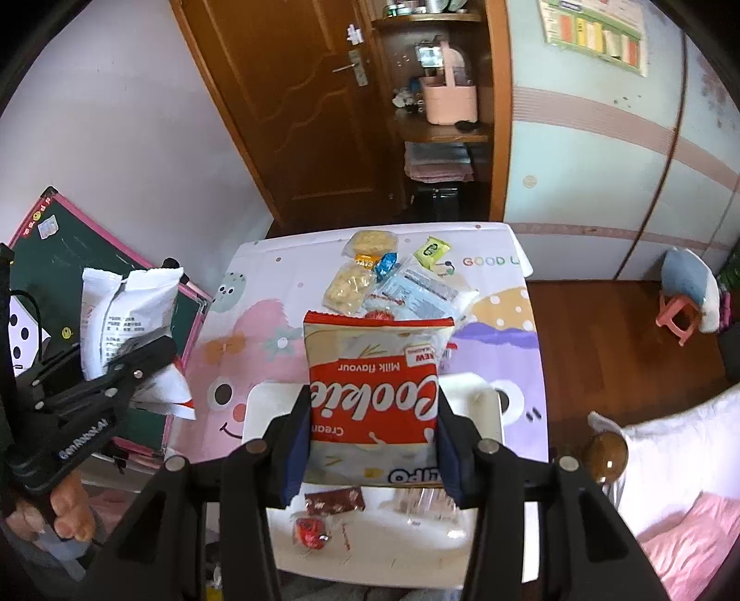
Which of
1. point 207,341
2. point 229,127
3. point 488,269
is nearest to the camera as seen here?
point 488,269

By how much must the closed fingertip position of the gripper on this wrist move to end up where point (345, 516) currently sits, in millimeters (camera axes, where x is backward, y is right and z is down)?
(-180, -34, 226)

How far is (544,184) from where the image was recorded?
0.77 m

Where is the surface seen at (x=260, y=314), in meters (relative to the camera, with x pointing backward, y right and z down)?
(-0.541, -0.223, -0.008)

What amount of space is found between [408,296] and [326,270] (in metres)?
0.20

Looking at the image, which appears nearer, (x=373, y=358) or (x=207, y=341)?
(x=373, y=358)

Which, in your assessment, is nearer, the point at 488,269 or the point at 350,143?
the point at 488,269

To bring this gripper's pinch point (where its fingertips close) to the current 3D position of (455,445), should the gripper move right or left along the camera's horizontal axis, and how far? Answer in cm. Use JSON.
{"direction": "right", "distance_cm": 2.6}

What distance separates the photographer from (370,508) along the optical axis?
31.7 cm

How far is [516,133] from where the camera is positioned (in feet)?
2.08

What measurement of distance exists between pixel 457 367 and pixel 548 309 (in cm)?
100.6

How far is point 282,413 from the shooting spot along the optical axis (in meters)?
0.41

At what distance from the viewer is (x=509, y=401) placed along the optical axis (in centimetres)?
35.6

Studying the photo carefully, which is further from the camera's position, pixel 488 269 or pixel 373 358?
pixel 488 269

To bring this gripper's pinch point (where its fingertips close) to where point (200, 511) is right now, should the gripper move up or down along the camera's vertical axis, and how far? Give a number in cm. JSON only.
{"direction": "down", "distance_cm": 2.3}

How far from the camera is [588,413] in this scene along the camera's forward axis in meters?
0.84

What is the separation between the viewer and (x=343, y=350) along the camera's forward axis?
0.377 ft

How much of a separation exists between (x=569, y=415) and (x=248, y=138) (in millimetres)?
2078

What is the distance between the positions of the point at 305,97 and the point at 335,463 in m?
1.51

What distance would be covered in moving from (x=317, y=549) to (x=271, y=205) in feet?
6.08

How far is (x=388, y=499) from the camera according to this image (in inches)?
12.62

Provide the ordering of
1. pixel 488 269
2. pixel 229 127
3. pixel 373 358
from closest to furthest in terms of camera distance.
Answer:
pixel 373 358 → pixel 488 269 → pixel 229 127

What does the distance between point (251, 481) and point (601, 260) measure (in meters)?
1.51

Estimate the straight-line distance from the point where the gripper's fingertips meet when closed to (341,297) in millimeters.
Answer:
344

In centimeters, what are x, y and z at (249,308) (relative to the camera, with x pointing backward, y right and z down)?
(-55.8, -25.5, -2.2)

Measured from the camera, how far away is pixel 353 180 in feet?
4.87

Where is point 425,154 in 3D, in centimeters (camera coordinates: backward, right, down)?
(-108.4, 24.1, -72.5)
